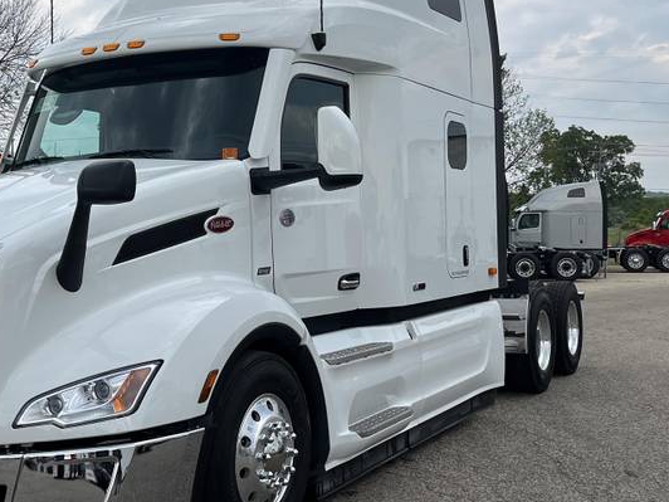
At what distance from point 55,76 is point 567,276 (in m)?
29.2

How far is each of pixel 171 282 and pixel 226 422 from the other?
0.70 m

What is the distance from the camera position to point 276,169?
4.98 meters

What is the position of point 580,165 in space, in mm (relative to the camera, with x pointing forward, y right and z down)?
(80778, 21125, -7396)

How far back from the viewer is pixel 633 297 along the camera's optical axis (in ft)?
72.6

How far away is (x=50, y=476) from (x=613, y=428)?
5.02 metres

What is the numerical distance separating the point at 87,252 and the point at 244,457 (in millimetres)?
1200

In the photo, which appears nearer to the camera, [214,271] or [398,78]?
[214,271]

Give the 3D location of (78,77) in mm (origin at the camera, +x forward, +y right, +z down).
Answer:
(5420, -1534, -1041)

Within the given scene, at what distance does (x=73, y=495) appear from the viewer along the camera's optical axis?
3.61 metres

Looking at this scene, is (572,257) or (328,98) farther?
(572,257)

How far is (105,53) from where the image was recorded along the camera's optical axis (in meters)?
5.29

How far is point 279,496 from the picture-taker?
454 cm

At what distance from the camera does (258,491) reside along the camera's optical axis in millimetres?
4380

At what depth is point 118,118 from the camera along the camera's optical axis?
5112 millimetres

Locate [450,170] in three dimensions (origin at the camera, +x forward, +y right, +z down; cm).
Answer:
(679, 85, -59)

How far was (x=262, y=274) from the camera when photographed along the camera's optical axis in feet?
16.1

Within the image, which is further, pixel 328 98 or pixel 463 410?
pixel 463 410

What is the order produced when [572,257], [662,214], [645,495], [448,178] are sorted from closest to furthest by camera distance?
[645,495], [448,178], [572,257], [662,214]

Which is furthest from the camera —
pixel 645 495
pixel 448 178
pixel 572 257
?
pixel 572 257

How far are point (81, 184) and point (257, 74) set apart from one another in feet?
5.42

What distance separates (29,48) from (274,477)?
96.8ft

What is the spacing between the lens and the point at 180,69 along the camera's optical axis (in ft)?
16.8
